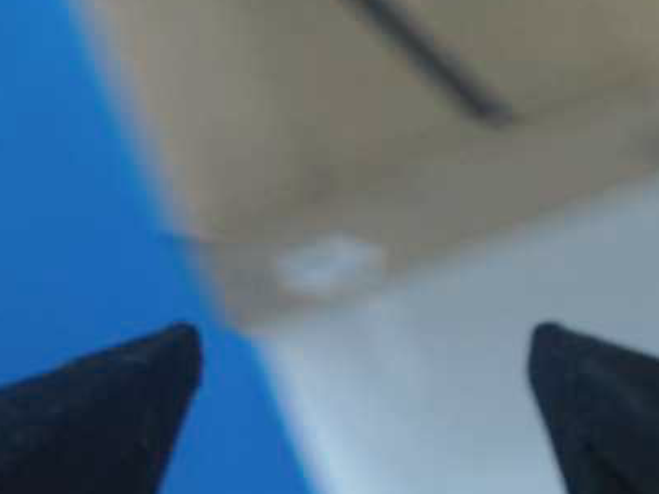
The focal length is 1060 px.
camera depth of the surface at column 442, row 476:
14.6 inches
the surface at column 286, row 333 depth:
15.1 inches
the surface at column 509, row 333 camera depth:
15.2 inches
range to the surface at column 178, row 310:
15.5 inches
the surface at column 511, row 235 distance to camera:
15.2 inches
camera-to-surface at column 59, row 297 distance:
15.5 inches
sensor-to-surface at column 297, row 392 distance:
15.0 inches
